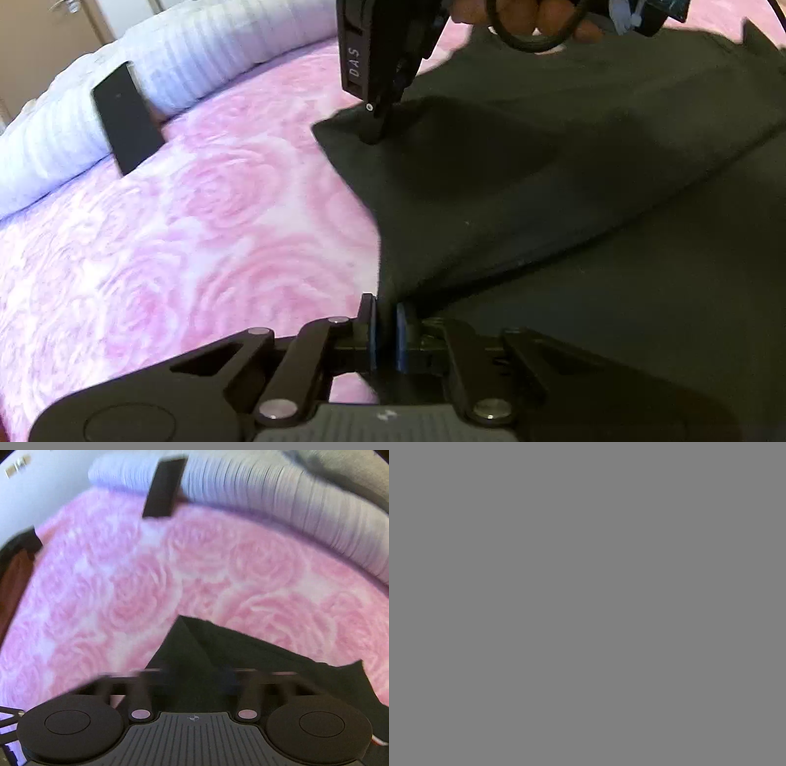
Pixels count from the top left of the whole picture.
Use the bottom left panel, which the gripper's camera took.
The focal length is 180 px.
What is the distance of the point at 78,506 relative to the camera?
0.535m

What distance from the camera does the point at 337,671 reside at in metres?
0.127

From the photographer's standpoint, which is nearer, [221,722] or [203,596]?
[221,722]

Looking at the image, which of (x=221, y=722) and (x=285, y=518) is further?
(x=285, y=518)

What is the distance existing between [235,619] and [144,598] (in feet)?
0.374

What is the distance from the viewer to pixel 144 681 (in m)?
0.080

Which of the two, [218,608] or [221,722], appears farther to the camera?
[218,608]

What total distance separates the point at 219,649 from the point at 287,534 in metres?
0.248

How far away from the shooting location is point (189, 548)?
0.858 feet

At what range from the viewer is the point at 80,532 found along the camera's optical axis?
377 millimetres

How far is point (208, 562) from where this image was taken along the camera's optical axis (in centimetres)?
24.1

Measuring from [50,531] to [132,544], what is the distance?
48.3 centimetres

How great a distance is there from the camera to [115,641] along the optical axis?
197mm

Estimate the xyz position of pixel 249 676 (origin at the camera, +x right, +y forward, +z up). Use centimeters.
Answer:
(3.1, 8.5, -3.0)

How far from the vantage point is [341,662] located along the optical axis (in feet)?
0.487

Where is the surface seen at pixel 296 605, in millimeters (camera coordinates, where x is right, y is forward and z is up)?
(131, 192, 14)

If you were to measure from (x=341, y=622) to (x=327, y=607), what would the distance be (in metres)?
0.027

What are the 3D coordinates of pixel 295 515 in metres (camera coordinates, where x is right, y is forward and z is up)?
(0.184, 0.235, 0.178)

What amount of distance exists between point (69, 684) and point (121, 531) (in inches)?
11.96

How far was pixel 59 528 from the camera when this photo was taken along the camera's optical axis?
0.450m

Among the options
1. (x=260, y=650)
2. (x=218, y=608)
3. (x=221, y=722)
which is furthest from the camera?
(x=218, y=608)

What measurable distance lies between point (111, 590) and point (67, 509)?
722 millimetres

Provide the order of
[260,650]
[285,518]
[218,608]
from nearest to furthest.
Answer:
[260,650] < [218,608] < [285,518]
